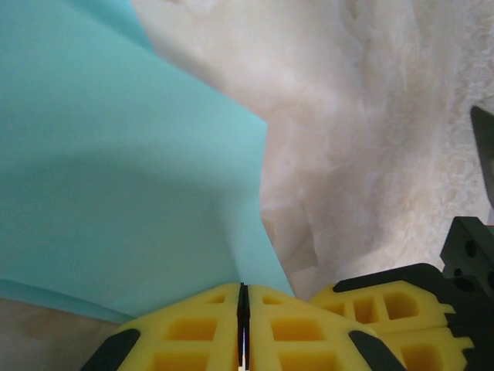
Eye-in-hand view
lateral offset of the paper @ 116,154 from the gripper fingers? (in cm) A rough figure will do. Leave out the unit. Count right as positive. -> -3
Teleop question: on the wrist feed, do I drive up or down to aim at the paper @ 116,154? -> up
